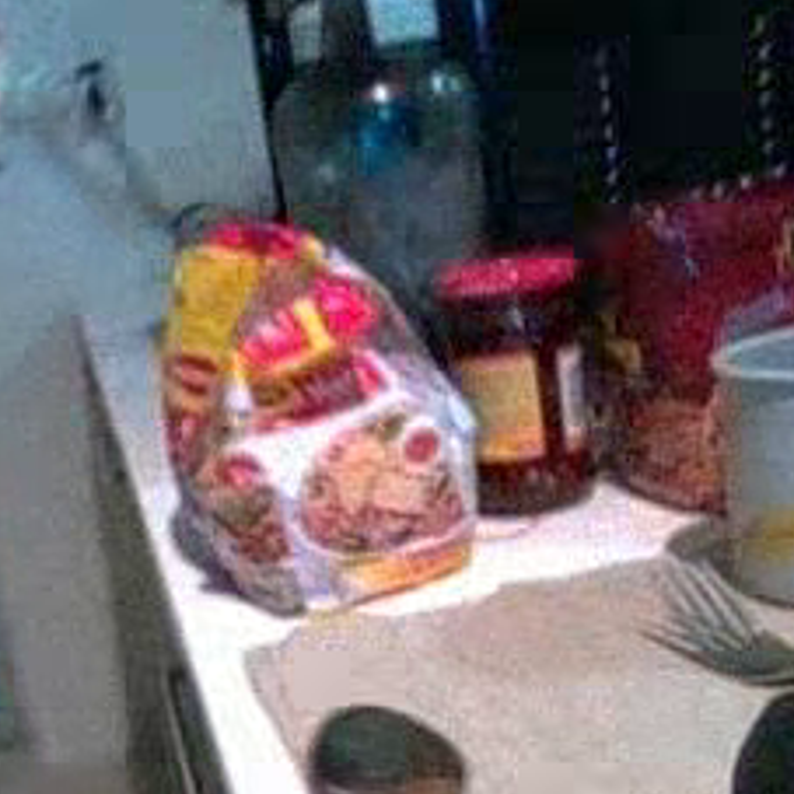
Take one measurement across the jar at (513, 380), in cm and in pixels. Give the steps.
Real size: about 10.7 cm
Edge pixels: (505, 256), (522, 511)
Size in pixels = sqrt((522 - 505)^2 + (511 - 256)^2) = 256 px
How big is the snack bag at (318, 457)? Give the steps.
Real size: about 13.9 cm
Edge pixels: (318, 239), (318, 606)
Size in pixels = 606 - 239 = 367 px
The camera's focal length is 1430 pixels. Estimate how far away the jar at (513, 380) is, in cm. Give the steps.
Distance from the camera = focal length * real size / size in pixels = 1430 * 10.7 / 256 = 59.8 cm
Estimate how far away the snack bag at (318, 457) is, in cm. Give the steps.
Distance from the camera = focal length * real size / size in pixels = 1430 * 13.9 / 367 = 54.2 cm
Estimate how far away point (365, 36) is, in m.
0.608
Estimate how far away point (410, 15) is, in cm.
61.1
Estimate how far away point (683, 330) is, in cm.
54.9
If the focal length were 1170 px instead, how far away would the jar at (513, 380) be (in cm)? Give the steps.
Distance from the camera = focal length * real size / size in pixels = 1170 * 10.7 / 256 = 48.9 cm
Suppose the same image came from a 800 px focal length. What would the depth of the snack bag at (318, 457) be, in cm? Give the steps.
Distance from the camera = focal length * real size / size in pixels = 800 * 13.9 / 367 = 30.3 cm
